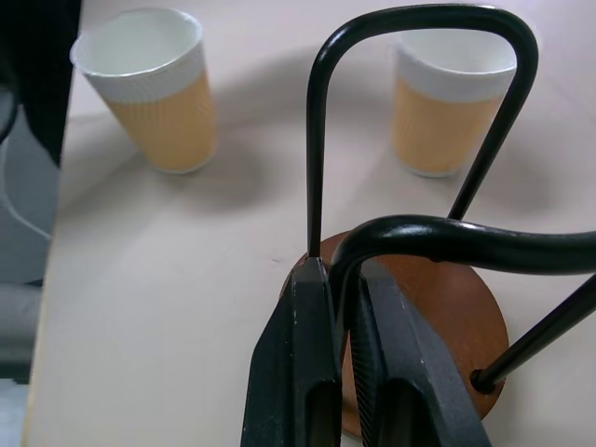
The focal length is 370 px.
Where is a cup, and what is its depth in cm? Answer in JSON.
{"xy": [140, 74], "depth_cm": 19.1}
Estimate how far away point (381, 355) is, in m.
0.062
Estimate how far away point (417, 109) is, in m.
0.215
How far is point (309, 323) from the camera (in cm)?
6.7
